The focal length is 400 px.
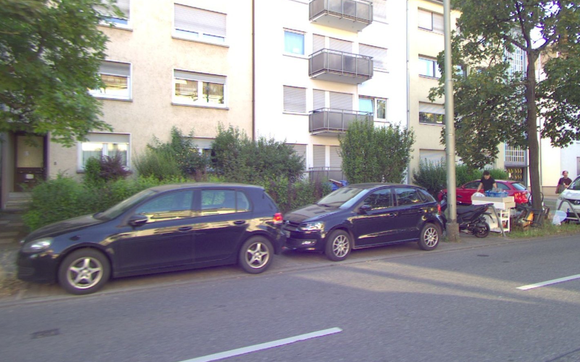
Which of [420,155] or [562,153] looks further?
[562,153]

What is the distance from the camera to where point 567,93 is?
1234cm

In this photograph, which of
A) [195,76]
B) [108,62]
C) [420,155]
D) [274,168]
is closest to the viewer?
[274,168]

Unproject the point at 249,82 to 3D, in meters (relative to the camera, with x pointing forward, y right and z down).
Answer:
(18.71, -1.89, -4.45)

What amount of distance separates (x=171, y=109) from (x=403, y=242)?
11501 millimetres

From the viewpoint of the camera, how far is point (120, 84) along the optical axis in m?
16.4

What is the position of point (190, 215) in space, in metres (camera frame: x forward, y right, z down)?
(6.42, -1.57, 0.52)

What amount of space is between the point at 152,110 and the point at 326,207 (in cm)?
1113

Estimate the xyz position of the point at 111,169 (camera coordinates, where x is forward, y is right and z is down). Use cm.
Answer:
(1413, -619, -40)

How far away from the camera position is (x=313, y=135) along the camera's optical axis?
20.4 m

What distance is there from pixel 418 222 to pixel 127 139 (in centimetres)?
1218

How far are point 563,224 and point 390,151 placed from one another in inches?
223

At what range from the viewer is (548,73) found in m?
10.3

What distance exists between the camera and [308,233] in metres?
7.73

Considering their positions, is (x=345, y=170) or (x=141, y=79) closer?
(x=345, y=170)

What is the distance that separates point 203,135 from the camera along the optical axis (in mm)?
17811

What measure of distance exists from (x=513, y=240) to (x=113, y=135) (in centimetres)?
1436

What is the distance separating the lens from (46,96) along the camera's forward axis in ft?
26.0

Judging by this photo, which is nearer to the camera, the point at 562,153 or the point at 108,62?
the point at 108,62

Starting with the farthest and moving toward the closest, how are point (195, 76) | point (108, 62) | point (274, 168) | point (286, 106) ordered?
point (286, 106) → point (195, 76) → point (108, 62) → point (274, 168)

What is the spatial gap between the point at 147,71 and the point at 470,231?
13.4 m

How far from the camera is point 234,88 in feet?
60.3

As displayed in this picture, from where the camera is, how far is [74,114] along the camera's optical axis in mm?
8213
